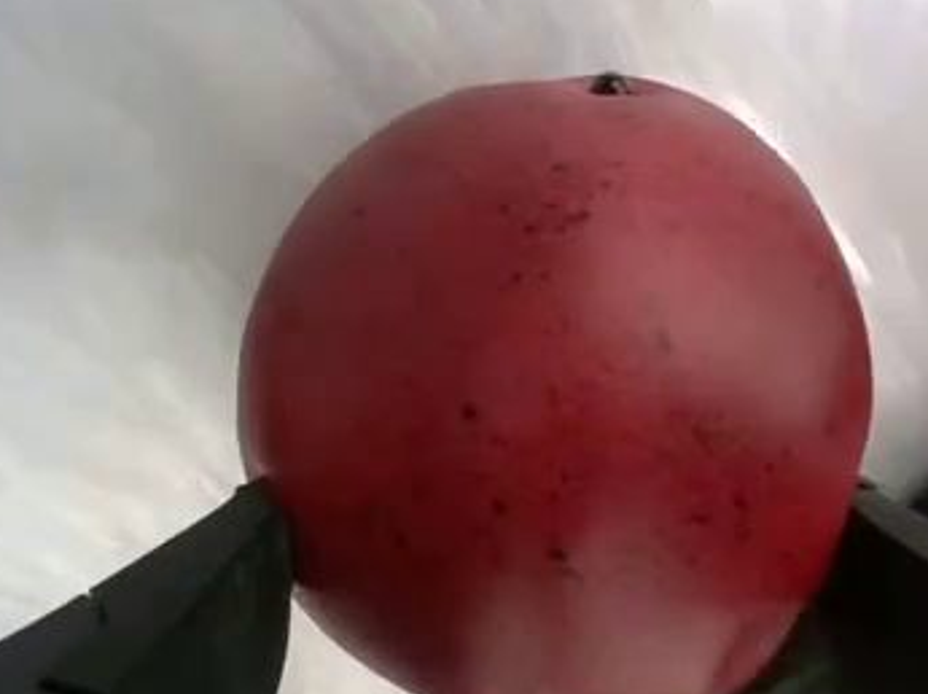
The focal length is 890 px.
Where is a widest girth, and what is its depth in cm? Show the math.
Position in the image: (321, 536)
Edge pixels: (243, 408), (870, 408)
Apparent size = 870 - 243 = 627 px
Real size ≈ 6.9 cm
Distance from the camera = focal length * real size / apparent size = 890 * 6.9 / 627 = 9.8 cm
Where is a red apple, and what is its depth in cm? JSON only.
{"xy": [552, 388], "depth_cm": 8.2}
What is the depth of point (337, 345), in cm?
8.9
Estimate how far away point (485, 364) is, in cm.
8.3
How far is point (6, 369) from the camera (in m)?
0.14
